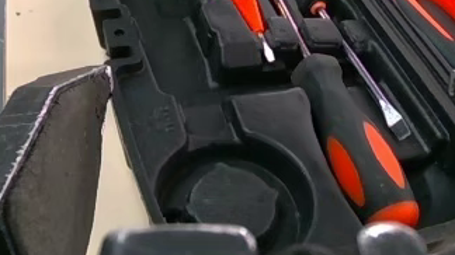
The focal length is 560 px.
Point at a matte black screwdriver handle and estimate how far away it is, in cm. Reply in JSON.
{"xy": [367, 168], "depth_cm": 21.0}
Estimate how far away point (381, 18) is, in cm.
28.5
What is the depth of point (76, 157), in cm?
8.1
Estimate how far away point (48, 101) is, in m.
0.074
